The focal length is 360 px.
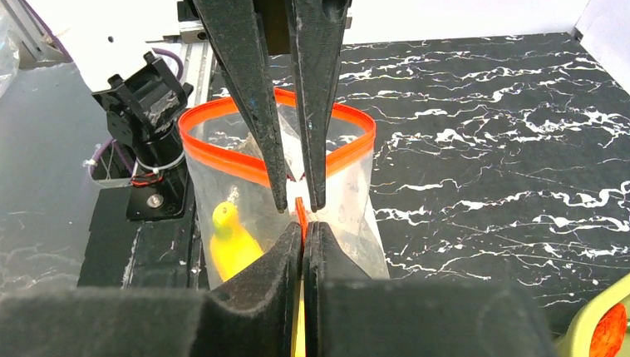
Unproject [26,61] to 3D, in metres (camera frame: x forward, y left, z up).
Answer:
(0.651, 0.511, 0.206)

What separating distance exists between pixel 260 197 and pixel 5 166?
528 millimetres

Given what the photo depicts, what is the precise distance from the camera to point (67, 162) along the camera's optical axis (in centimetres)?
51.1

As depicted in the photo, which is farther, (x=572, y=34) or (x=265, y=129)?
(x=572, y=34)

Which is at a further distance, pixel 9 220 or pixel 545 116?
pixel 545 116

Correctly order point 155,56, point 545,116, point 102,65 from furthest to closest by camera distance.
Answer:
point 545,116 > point 155,56 > point 102,65

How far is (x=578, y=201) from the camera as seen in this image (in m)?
0.46

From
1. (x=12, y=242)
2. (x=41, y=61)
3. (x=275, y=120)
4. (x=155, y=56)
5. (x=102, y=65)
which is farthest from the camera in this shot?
(x=41, y=61)

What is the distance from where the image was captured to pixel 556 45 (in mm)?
688

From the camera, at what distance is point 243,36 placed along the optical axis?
0.388ft

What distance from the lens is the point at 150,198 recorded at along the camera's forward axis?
0.46m

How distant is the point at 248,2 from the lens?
11.3cm

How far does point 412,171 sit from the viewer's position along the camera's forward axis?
0.49 m

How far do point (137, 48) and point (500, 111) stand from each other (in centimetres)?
51.9

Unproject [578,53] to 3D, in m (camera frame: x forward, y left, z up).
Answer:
(0.670, -0.503, 0.238)

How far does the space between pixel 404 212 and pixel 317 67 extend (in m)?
0.35

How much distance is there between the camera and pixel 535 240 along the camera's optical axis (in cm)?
42.6

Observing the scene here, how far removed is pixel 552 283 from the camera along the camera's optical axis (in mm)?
392

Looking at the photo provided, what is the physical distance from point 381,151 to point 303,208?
38.5cm

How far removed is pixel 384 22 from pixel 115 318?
2.435 feet

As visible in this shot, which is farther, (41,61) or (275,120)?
(41,61)

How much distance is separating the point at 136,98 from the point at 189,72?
0.27 metres

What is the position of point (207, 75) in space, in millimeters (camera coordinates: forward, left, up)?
(629, 185, 177)
